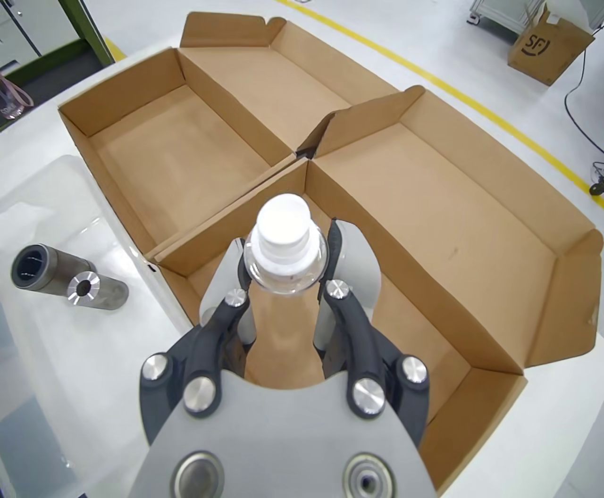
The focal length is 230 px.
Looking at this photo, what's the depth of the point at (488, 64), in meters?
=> ~1.55 m
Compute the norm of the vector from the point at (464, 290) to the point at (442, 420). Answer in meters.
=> ~0.14 m
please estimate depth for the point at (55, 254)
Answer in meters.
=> ~0.24 m
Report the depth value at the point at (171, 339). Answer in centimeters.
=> ~27 cm
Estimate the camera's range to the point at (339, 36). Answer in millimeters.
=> ~1616 mm
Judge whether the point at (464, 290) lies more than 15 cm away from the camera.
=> yes
